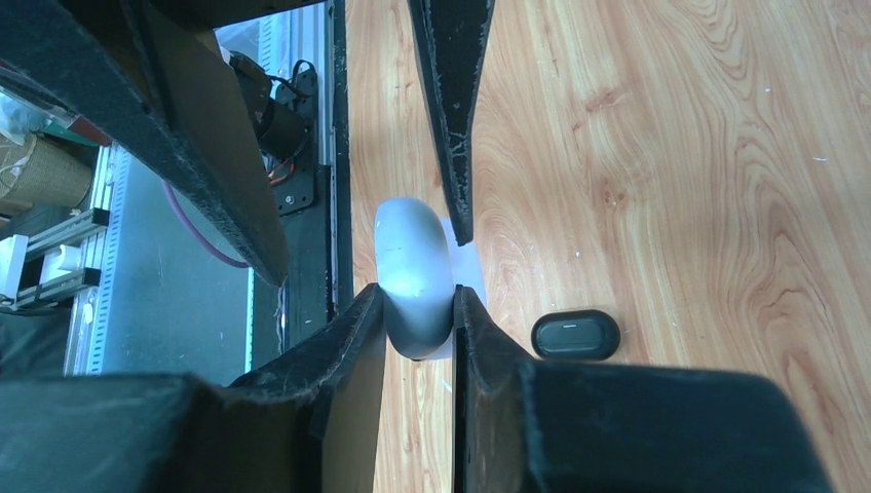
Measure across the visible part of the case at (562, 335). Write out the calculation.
Real size ≈ 6.5 cm
Opposite edges: (531, 335), (619, 335)
Apparent size = 619 - 531 = 88 px
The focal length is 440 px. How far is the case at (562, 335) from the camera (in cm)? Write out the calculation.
Depth = focal length * real size / apparent size = 440 * 6.5 / 88 = 32.5 cm
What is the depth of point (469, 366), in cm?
8.1
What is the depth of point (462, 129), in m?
0.102
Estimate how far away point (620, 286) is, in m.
0.348
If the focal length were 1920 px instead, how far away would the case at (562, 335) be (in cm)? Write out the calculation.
Depth = focal length * real size / apparent size = 1920 * 6.5 / 88 = 141.8 cm
